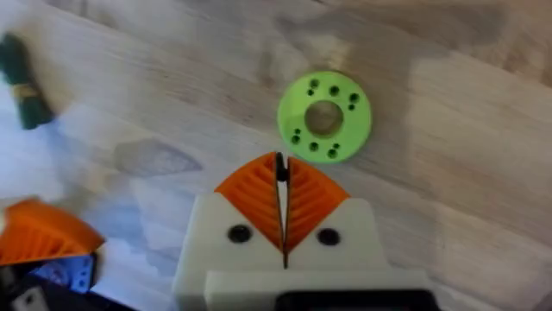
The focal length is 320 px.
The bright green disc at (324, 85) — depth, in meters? Close to 0.291 m.
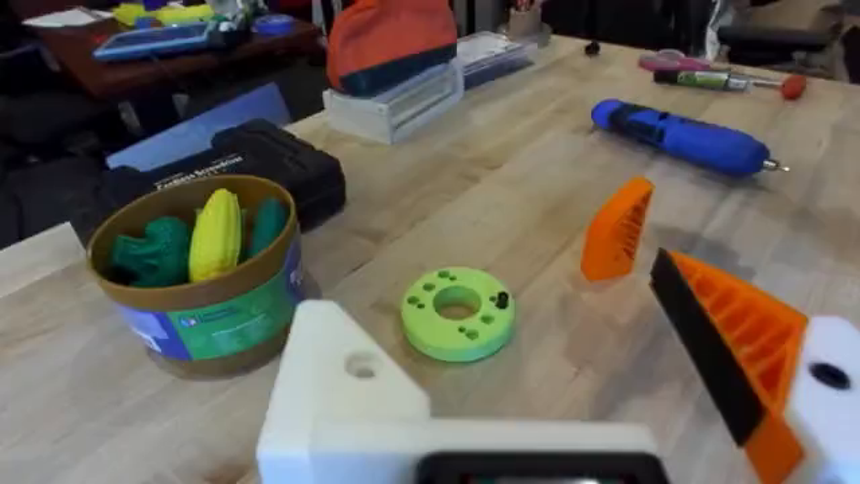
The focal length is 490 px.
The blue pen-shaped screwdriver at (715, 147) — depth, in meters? Close to 0.524 m.
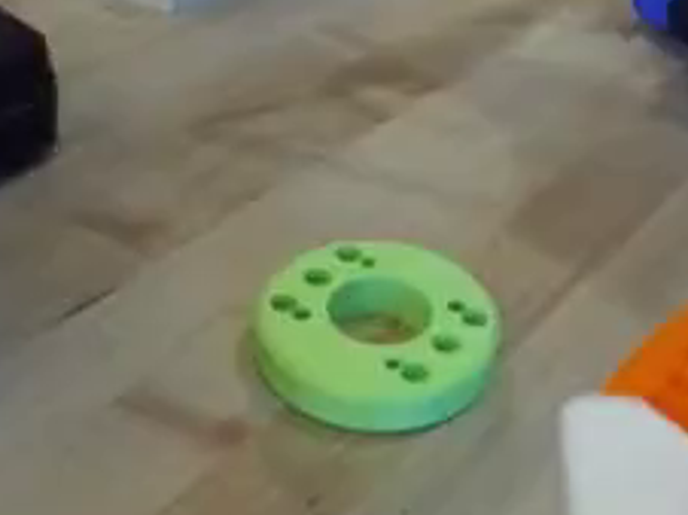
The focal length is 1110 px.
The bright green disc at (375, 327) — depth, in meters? Close to 0.418 m.
